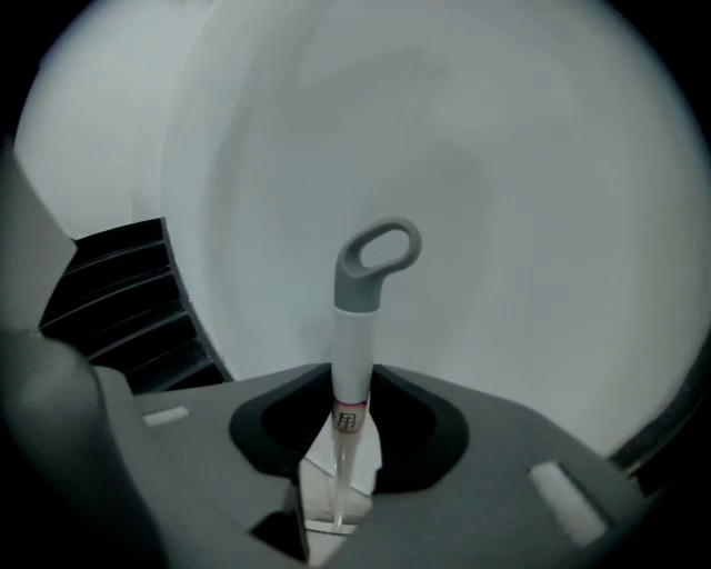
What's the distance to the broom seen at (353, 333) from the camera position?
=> 3 inches
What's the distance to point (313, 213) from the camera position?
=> 5 inches
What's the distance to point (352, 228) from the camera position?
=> 4 inches
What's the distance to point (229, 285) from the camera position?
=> 10 inches
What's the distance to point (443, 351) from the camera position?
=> 4 inches
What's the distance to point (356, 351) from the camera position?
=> 3 inches
